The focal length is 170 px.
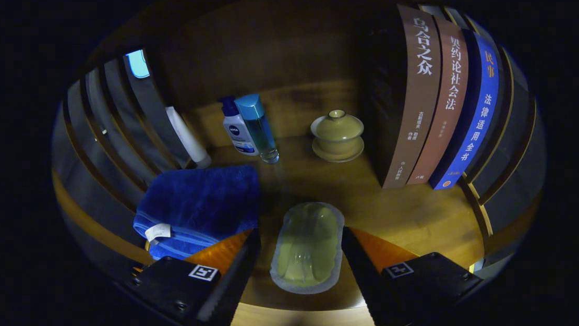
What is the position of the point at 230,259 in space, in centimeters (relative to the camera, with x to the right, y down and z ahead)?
(-4.1, 7.3, 9.1)

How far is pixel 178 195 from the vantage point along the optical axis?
0.646 feet

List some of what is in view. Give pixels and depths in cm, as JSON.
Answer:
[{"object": "lidded tea bowl", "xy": [337, 134], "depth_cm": 22.9}, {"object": "folded blue towel", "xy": [204, 203], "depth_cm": 18.8}, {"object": "wooden countertop", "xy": [417, 219], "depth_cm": 16.3}]

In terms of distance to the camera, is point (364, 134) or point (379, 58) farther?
point (364, 134)

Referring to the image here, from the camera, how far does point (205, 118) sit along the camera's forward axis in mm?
326

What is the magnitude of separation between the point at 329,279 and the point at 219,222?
0.134 m

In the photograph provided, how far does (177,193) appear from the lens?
0.657ft

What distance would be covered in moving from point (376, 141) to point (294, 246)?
0.661 feet

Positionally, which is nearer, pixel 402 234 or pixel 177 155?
pixel 402 234

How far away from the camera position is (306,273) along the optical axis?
0.126 metres

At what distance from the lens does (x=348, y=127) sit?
231 millimetres

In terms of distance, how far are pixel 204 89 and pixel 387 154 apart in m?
0.339

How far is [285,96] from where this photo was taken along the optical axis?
28.1 centimetres

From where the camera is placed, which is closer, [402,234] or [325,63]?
[402,234]

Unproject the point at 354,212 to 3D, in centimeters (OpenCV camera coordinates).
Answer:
(8.3, 7.3, 20.0)

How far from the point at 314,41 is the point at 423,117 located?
205 millimetres

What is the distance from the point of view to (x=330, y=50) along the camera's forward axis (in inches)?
8.15

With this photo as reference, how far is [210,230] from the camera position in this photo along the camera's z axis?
6.20 inches
